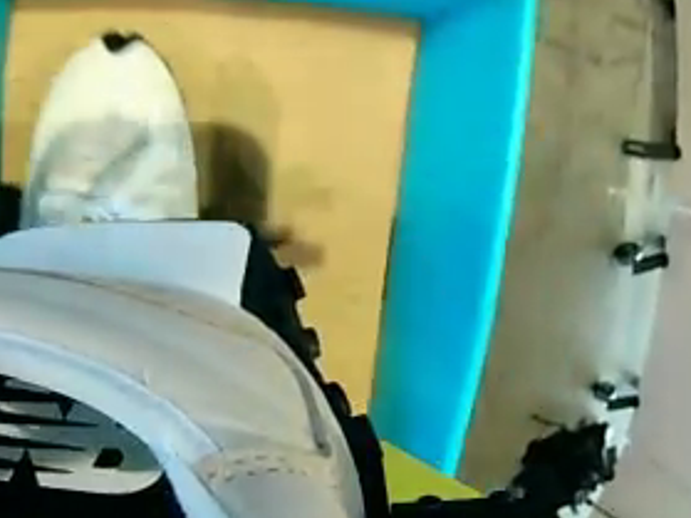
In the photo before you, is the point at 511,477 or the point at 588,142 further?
the point at 511,477

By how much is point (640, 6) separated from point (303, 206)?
4.668 ft

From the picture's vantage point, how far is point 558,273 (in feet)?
4.534

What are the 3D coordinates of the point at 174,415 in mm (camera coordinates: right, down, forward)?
(-26, 24, 74)

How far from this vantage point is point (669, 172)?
1302 mm

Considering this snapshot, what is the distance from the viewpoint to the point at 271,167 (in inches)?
13.54

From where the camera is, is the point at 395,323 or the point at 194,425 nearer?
the point at 194,425

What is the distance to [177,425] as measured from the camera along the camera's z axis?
7.4 centimetres

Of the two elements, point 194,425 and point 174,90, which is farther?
point 174,90

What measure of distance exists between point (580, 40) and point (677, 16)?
345 millimetres

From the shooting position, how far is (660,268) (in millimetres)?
1396

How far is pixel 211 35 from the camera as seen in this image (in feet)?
1.013

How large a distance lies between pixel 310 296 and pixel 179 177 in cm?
14.6

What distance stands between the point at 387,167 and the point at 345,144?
0.035 m

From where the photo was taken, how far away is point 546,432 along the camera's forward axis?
1.567 metres

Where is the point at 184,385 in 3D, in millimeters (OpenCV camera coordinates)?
(-26, 20, 79)

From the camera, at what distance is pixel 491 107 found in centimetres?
25.1

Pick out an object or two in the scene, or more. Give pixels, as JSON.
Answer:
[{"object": "shoe", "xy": [13, 318]}]
